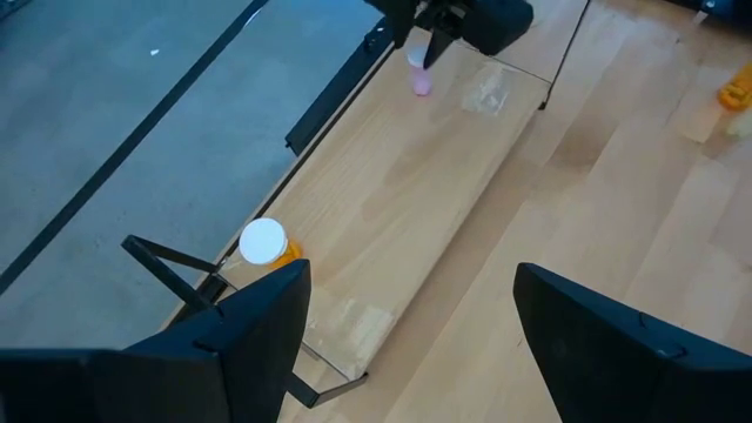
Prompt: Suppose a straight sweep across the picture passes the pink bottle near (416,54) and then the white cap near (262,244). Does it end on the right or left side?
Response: left

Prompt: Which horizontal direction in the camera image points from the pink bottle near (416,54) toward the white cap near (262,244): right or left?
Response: left

